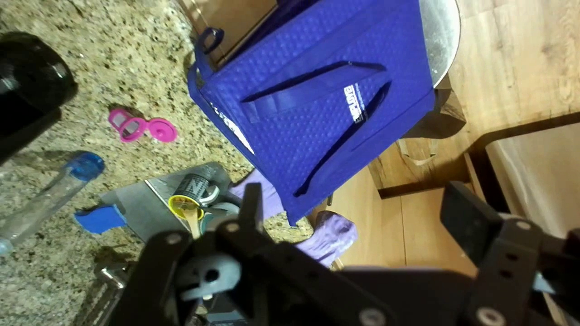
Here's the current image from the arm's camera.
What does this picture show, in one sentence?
A blue bag hangs over the edge of a speckled counter cluttered with small items, with a wooden floor beyond and dark gripper parts in front.

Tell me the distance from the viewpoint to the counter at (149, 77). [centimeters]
55.2 centimeters

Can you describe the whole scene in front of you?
On the left is a speckled stone counter holding a pink object, a clear bottle with a blue cap and other clutter. A large blue bag with handles is in the middle, with purple cloth-like material below it. Light wooden surfaces fill the right side, and your dark gripper parts cover the bottom of the view.

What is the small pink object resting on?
The speckled counter.

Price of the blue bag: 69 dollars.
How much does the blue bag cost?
The blue bag costs 69 dollars.

